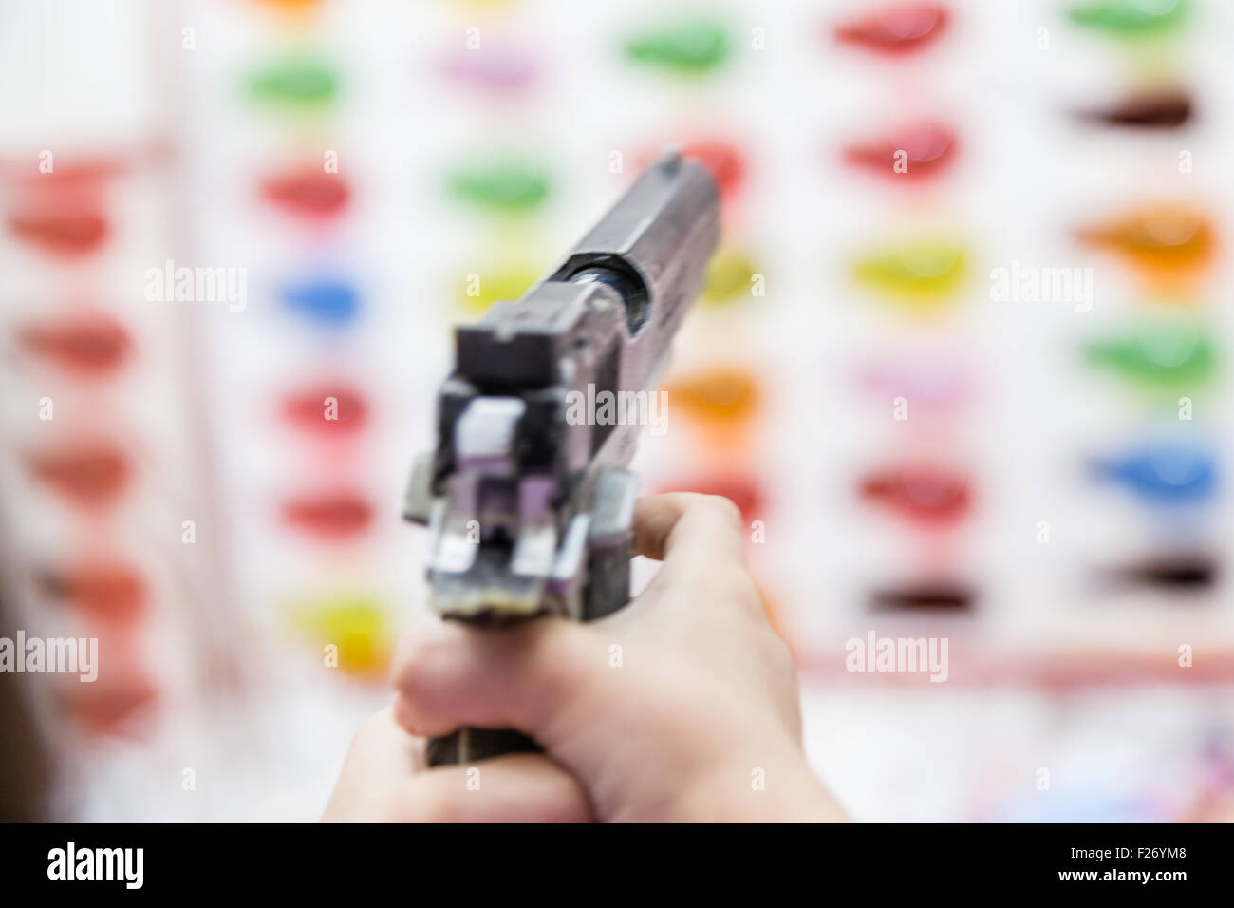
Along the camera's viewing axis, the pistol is 34cm out.
